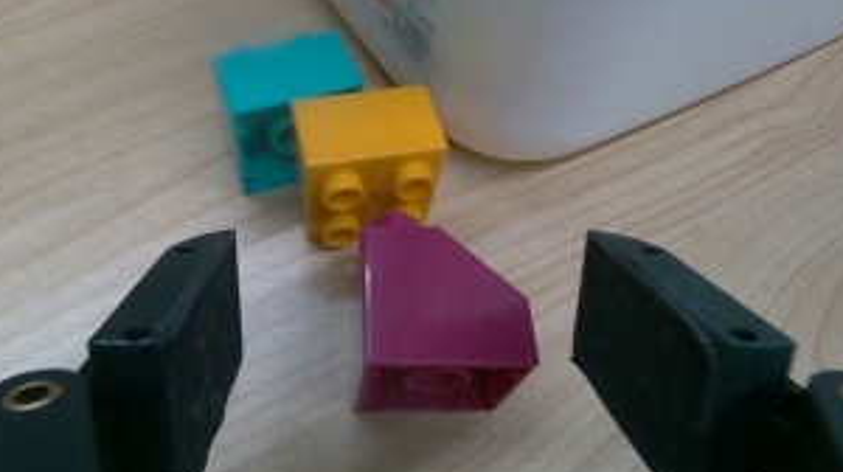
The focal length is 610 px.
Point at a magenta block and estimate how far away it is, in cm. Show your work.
Location: (448, 318)
Opposite edges: (365, 311), (528, 314)
Span in the image = √((528 − 365)² + (314 − 311)²) = 163 px
Actual span ≈ 3.0 cm
Distance = focal length × actual span ÷ span in the image = 610 × 3.0 ÷ 163 = 11.2 cm
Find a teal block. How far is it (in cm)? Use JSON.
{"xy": [271, 74], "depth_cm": 14.0}
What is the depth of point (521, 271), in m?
0.154
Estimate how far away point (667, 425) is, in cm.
7.6
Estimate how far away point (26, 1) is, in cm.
19.2
